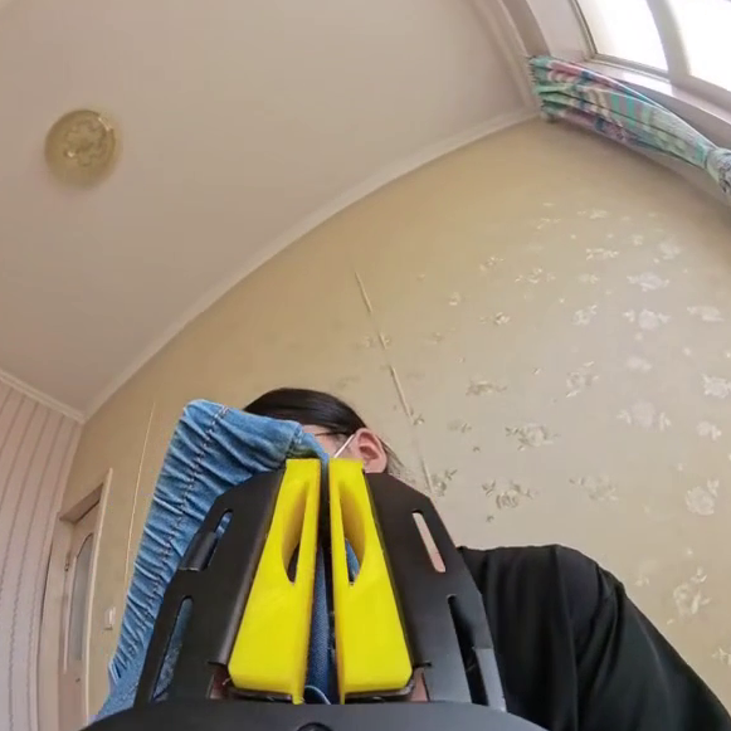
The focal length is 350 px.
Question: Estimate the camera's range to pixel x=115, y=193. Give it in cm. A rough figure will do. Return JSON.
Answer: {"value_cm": 183}

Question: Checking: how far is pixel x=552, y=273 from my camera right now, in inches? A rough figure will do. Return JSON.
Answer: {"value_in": 47}

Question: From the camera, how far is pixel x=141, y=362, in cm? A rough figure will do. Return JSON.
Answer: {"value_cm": 264}

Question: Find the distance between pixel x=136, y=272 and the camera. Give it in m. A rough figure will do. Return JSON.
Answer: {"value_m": 2.19}

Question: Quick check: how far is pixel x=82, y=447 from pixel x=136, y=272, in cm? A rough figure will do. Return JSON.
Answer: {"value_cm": 169}

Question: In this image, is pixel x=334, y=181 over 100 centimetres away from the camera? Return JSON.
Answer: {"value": true}

